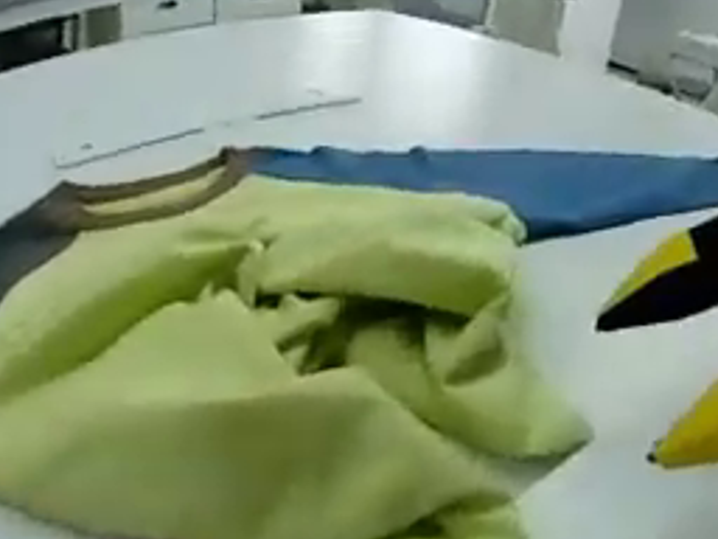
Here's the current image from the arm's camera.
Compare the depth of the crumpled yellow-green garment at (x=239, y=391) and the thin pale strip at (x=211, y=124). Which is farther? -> The thin pale strip lies farther out.
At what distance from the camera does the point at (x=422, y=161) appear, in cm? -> Somewhere near 42.4 cm.
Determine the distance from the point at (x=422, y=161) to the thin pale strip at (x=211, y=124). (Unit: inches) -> It's about 7.8 in.
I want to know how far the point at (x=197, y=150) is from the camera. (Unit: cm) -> Estimated at 45.2 cm.
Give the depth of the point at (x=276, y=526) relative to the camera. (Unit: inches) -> Roughly 6.1 in.
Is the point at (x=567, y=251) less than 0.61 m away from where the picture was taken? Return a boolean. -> True
